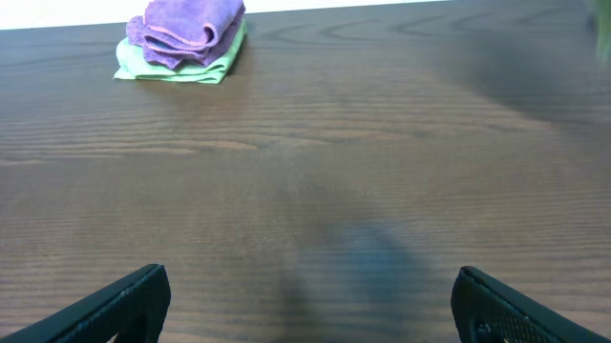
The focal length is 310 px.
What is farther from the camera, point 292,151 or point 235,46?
point 235,46

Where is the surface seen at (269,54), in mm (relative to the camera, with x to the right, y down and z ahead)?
(-53, -169, 444)

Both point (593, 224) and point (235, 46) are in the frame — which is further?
point (235, 46)

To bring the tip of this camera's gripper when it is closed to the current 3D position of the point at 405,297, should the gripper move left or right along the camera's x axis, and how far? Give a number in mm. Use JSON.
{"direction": "right", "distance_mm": 69}

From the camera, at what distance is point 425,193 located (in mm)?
271

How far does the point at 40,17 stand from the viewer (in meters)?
0.543

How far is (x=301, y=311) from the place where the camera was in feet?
0.688

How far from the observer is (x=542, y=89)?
366 mm

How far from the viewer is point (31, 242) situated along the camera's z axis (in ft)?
0.827

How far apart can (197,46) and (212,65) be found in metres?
0.035

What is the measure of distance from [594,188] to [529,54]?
0.776 feet

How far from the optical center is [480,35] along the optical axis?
1.512 ft

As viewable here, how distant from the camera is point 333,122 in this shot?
1.113ft

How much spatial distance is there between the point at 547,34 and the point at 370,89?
0.308 meters

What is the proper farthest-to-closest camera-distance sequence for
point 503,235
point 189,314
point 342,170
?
point 342,170 → point 503,235 → point 189,314

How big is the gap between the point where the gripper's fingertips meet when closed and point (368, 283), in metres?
0.141

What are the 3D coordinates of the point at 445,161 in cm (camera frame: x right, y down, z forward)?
(13.3, -1.1, 29.5)

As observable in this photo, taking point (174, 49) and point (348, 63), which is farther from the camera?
point (348, 63)

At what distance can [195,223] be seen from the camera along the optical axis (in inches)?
10.19

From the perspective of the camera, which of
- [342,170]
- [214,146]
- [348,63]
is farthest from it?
[348,63]

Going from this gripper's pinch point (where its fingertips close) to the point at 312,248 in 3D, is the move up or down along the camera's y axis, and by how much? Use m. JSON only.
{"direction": "down", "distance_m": 0.025}

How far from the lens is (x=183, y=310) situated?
0.213 meters

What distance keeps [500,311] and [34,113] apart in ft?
1.608

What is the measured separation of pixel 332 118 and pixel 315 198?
4.37 inches

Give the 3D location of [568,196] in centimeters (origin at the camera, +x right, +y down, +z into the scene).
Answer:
(22.5, 2.1, 26.3)

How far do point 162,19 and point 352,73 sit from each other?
0.780 ft

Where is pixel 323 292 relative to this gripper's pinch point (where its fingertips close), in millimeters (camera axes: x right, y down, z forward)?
(13, 51, 122)
